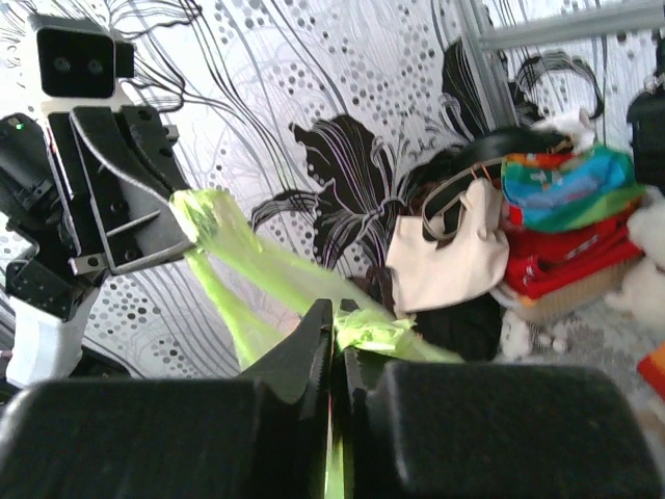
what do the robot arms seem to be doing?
handling a thin, light green item together
depth of the cream bag located at <447, 255>
Answer in cm.
77.4 cm
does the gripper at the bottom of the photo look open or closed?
closed
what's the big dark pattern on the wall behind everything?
black flowers with swirling lines
